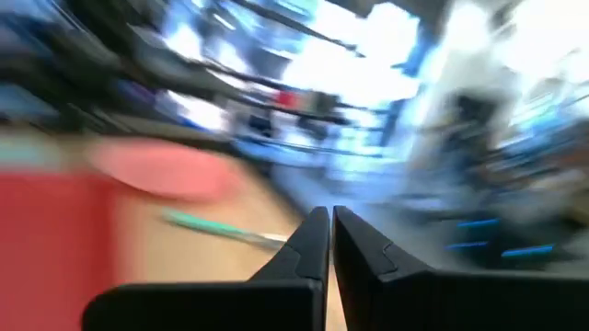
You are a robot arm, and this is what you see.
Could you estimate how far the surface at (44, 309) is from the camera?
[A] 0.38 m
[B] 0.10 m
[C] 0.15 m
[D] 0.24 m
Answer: D
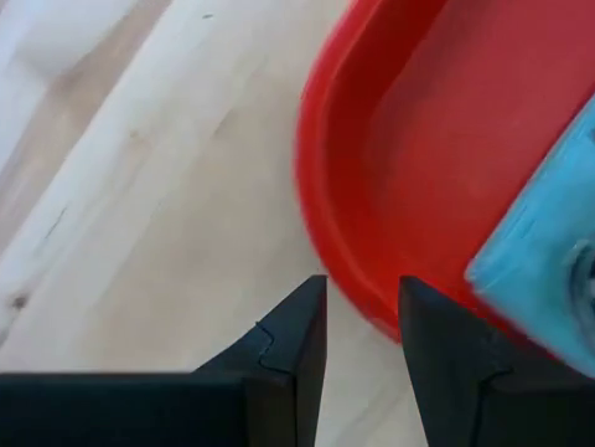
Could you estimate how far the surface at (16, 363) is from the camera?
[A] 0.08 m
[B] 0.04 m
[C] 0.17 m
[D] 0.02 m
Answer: C
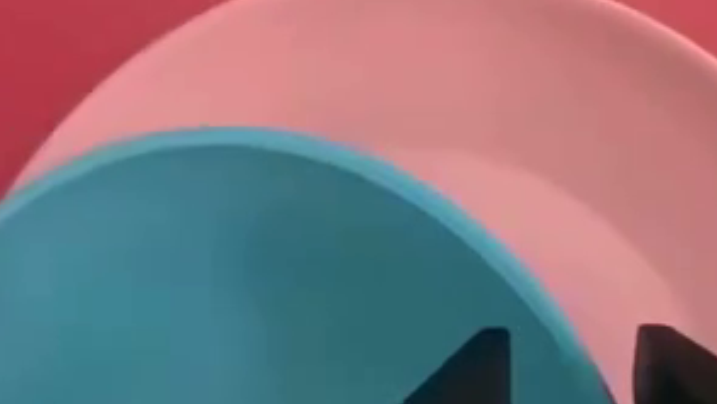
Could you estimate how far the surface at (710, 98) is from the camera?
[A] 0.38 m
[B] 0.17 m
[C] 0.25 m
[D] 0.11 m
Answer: B
